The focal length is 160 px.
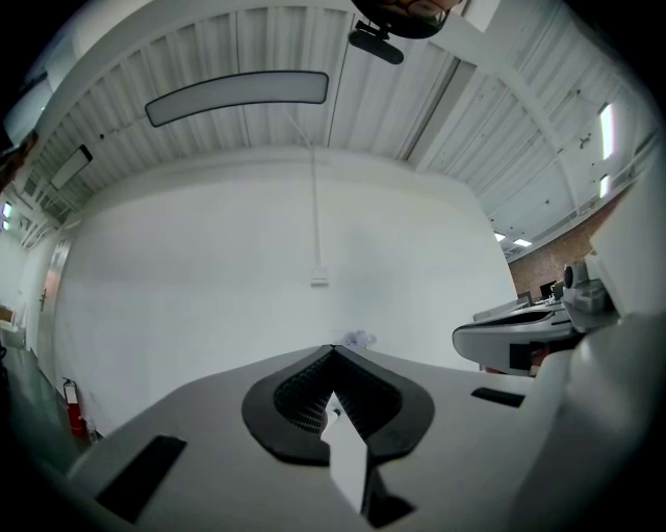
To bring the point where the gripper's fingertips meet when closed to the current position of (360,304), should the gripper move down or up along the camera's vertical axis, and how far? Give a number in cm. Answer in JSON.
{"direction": "down", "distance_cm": 12.7}

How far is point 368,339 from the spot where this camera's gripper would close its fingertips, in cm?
49.9

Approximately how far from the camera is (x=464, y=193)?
140.0 cm

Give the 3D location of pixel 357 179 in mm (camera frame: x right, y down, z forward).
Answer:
(195, -683, 1105)

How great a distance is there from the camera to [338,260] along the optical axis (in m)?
0.820

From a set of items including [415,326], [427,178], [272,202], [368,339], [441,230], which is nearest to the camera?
[368,339]

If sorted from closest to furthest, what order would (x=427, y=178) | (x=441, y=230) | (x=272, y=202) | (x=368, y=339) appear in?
(x=368, y=339) → (x=272, y=202) → (x=441, y=230) → (x=427, y=178)

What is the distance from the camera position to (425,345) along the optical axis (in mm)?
714

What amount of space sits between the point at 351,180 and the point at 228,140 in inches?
46.20

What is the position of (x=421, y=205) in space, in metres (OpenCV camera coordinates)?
(0.727, -0.510, 1.124)

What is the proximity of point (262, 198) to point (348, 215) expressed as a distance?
21.60 inches

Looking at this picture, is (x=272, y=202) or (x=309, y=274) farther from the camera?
(x=272, y=202)

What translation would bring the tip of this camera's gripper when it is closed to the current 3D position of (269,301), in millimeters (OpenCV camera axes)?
(-296, 102, 576)

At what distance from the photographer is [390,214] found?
3.325 feet

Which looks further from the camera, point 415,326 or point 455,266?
point 455,266

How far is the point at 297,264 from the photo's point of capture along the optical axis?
0.776m

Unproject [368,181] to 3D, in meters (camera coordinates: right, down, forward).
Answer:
(0.287, -0.677, 1.118)

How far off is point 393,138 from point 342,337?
1.675m

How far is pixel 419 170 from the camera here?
1300 mm

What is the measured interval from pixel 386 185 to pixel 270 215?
2.999 feet

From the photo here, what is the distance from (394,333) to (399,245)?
51.5 cm

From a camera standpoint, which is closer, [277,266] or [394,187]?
[277,266]

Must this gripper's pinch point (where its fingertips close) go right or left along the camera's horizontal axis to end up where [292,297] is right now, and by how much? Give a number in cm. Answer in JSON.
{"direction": "left", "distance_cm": 18.9}

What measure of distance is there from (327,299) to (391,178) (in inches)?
45.59

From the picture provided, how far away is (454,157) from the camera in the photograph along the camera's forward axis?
49.24 inches

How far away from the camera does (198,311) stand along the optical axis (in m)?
0.606

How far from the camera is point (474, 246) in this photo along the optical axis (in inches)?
42.47
